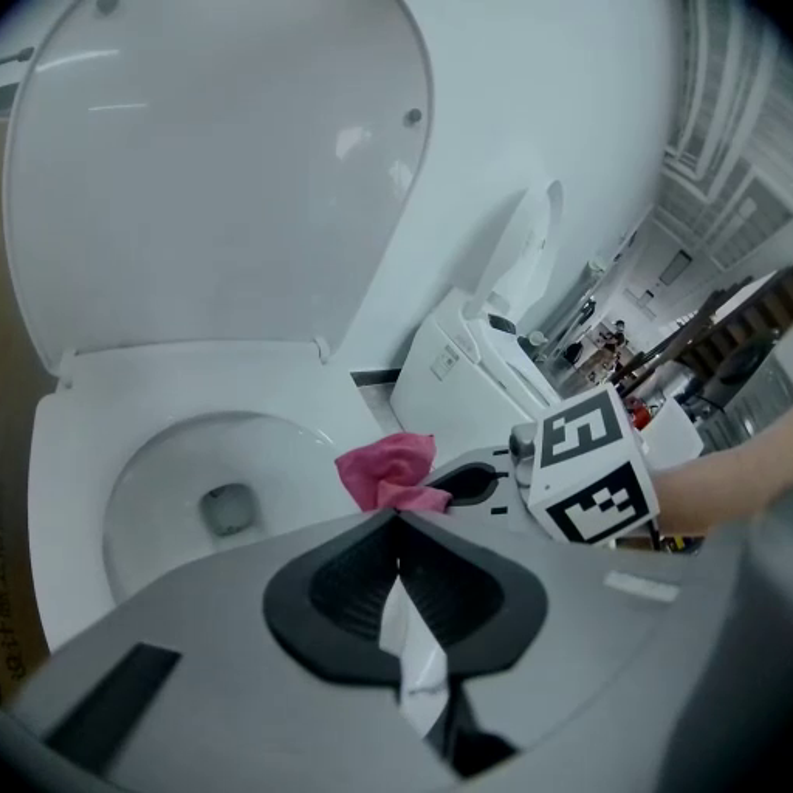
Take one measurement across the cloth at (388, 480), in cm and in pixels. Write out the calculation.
True size ≈ 9.2 cm
Opposite edges: (348, 493), (431, 468)
Apparent size = √((431 − 348)² + (493 − 468)²) = 87 px
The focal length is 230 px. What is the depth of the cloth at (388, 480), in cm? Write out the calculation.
Depth = focal length × true size ÷ apparent size = 230 × 9.2 ÷ 87 = 24.3 cm
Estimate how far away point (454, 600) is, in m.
0.067
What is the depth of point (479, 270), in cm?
80.4
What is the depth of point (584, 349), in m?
4.244
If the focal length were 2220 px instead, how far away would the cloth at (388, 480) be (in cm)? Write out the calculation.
Depth = focal length × true size ÷ apparent size = 2220 × 9.2 ÷ 87 = 234.8 cm
